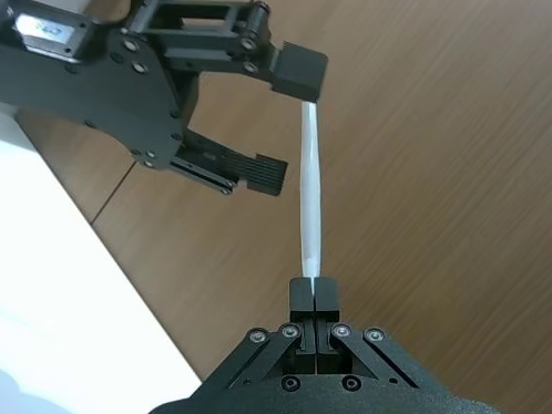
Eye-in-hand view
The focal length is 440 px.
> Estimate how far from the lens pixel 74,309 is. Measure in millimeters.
521mm
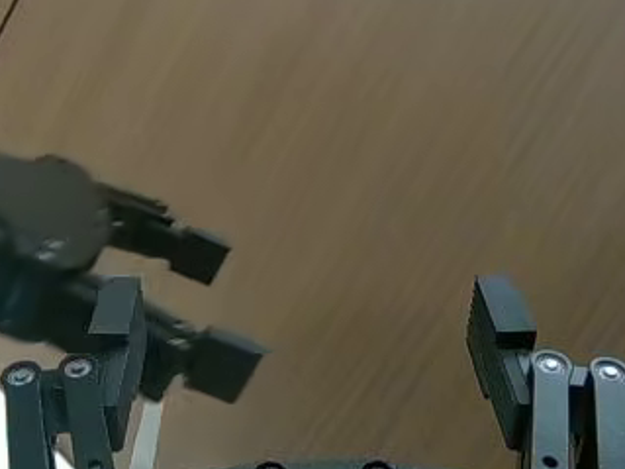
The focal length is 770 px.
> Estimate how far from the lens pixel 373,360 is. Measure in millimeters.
589mm
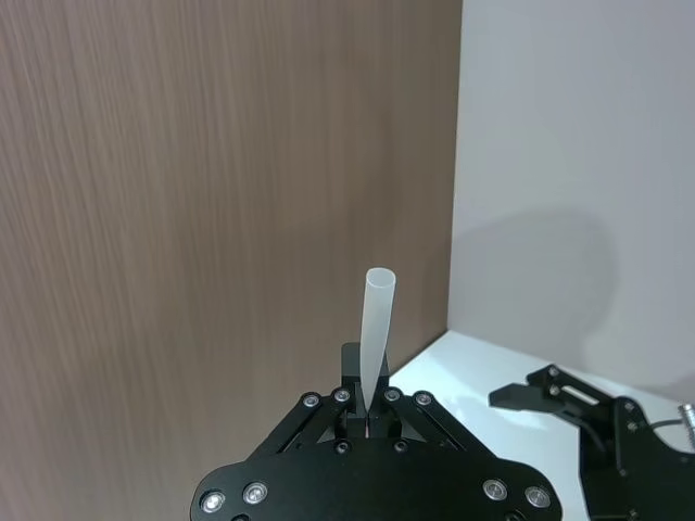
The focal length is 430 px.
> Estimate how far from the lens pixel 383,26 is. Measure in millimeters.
501mm
